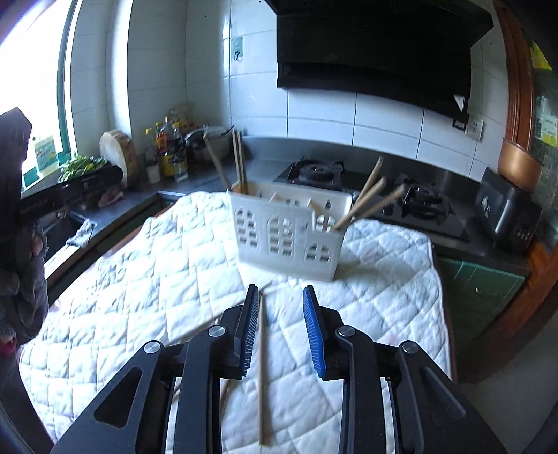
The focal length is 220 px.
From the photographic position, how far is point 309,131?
956 millimetres

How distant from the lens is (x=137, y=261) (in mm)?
407

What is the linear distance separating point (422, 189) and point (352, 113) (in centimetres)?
46.6

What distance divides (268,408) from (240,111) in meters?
1.209

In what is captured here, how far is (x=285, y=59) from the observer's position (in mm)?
707

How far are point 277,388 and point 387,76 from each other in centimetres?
105.6

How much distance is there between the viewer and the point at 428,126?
714 mm

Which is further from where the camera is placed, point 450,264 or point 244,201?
point 450,264

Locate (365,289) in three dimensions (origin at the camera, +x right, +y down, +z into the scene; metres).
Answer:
(0.154, 0.091, 0.349)

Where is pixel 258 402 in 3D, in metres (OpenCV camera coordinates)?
(-0.023, 0.196, 0.202)

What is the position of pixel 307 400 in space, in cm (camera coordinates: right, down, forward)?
(3.6, 19.7, 20.4)

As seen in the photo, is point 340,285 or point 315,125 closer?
point 340,285

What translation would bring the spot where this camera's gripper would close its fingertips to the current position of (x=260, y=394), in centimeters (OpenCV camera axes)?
(-2.3, 15.3, 8.0)

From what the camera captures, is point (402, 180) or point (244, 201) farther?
point (402, 180)

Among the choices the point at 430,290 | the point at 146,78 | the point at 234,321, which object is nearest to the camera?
the point at 234,321

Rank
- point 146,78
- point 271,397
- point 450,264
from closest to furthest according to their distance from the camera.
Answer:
point 271,397 < point 450,264 < point 146,78

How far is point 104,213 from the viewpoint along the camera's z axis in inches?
25.22

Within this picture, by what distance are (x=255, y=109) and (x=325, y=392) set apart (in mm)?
1159

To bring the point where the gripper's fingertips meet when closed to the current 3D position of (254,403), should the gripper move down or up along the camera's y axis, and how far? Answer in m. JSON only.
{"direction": "down", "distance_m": 0.162}

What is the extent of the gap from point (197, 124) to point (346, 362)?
4.545ft

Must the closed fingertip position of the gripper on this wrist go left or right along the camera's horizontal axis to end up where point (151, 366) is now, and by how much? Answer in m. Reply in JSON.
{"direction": "left", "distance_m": 0.045}

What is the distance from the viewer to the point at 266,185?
0.366 m

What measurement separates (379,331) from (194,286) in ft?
1.039

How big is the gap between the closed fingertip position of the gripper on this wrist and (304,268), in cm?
23.8

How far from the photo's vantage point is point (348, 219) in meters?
0.275

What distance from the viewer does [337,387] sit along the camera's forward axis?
215mm

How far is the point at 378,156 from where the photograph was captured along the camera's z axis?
875 millimetres
